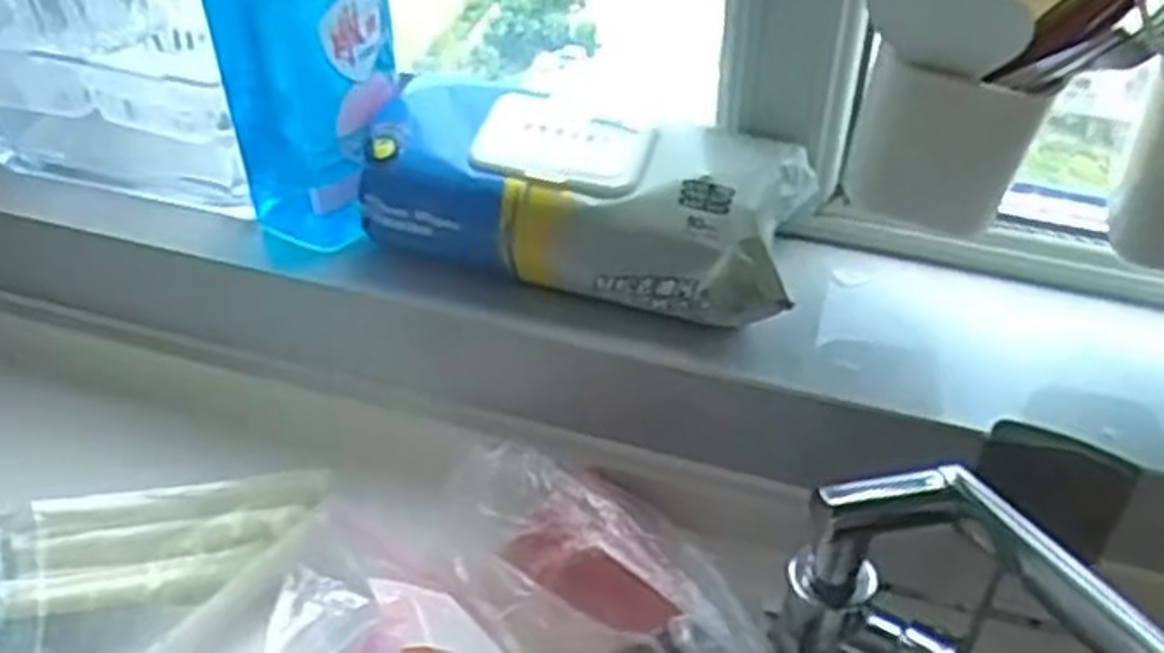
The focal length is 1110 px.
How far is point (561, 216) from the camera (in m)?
0.587
